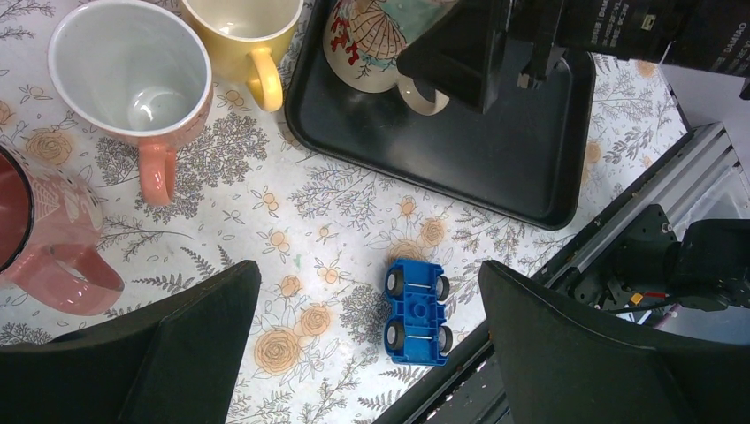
1. Which one's closer to my fingers, the coral-print mug @ (373,26) or the pink mug @ (50,207)?
[a] the pink mug [b] the coral-print mug
[a]
2. Is the gripper more to the left than the black tray @ (498,159) is?
[a] No [b] Yes
[b]
3. What forward distance along the gripper's axis separates the fingertips from the black tray @ (498,159)?
[a] 13.3 cm [b] 24.7 cm
[b]
